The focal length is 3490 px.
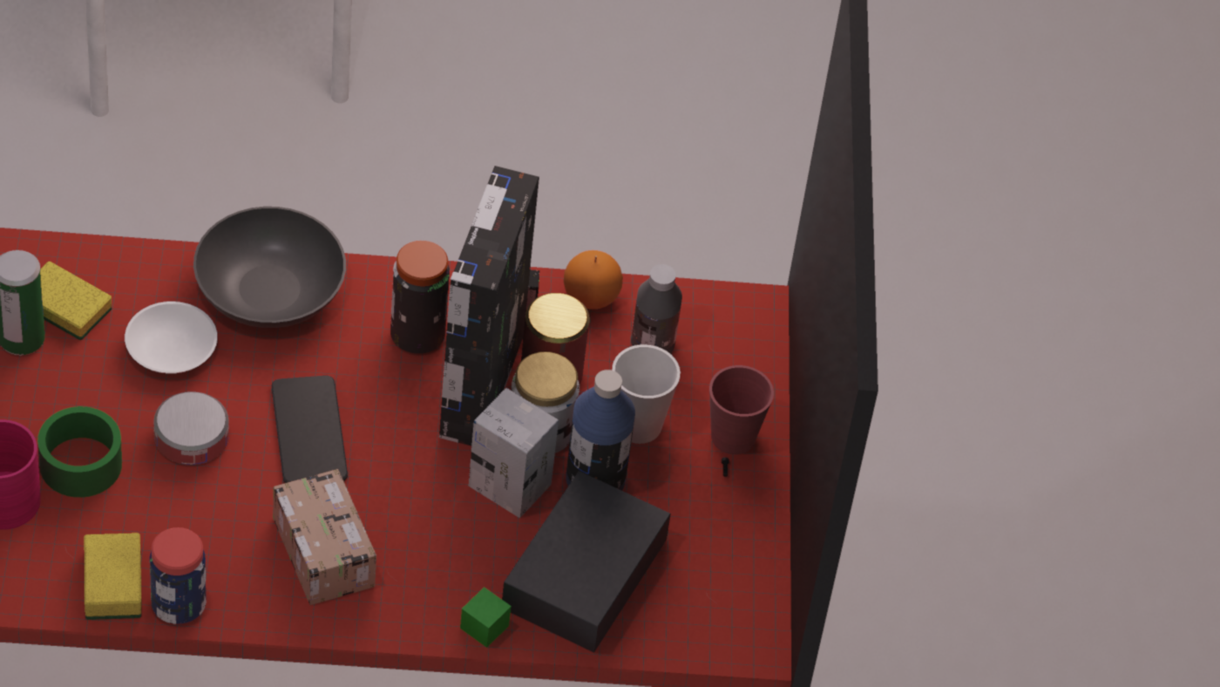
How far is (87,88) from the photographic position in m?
5.534

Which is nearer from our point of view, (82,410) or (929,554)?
(82,410)

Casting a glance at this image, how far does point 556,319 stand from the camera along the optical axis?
4007mm

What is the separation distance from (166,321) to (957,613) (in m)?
1.451

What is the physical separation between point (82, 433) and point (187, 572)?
29.8cm

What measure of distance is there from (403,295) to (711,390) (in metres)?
0.371

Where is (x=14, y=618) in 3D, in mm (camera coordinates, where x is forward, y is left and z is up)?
(3820, 653, -301)

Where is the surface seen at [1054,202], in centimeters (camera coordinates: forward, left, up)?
(555.1, -70.8, 22.4)

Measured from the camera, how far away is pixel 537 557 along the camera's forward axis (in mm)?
3865

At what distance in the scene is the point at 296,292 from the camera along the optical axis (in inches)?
162.90

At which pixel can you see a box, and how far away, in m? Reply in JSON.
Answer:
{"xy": [488, 302], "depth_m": 3.816}

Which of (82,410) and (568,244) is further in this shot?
(568,244)

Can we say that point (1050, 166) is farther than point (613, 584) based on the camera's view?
Yes

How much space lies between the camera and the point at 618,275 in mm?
4133

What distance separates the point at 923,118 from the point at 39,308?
6.681 ft

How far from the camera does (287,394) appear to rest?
403.5 cm

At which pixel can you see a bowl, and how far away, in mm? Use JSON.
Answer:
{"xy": [269, 266], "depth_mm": 4160}

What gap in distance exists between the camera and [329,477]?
3.900 m

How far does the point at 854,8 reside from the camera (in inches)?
148.13
